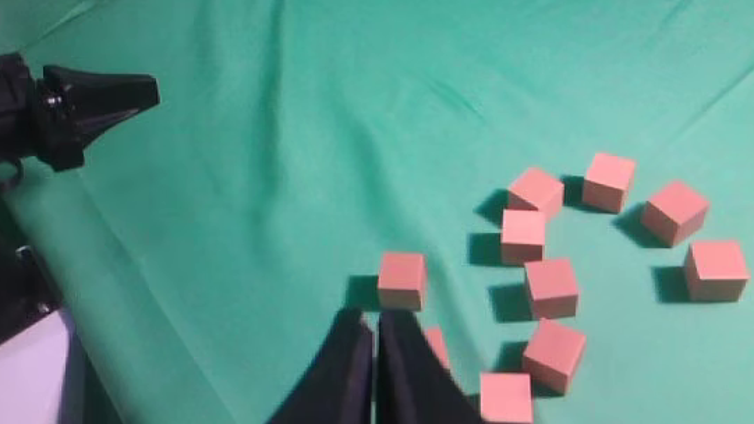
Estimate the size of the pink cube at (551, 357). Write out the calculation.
Real size ≈ 3.9 cm
Edges: (540, 383), (565, 326)
Size in pixels = √((565 - 540)² + (383 - 326)²) = 62 px
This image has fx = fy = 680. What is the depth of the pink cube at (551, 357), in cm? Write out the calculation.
Depth = focal length · real size / size in pixels = 680 · 3.9 / 62 = 42.8 cm
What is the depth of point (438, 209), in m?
0.549
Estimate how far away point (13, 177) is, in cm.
59.0
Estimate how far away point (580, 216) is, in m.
0.523
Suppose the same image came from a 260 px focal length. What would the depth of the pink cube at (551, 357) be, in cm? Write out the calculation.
Depth = focal length · real size / size in pixels = 260 · 3.9 / 62 = 16.4 cm
